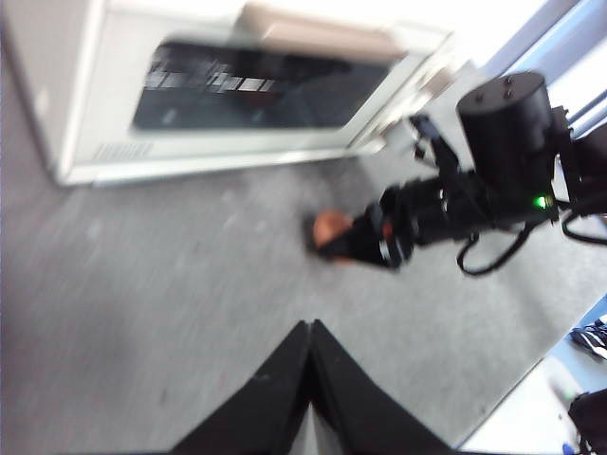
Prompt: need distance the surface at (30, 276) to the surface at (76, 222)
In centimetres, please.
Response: 5.4 centimetres

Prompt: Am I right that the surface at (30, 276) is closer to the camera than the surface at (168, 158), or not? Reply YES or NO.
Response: YES

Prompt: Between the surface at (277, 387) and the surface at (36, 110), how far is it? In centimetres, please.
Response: 33.2 centimetres

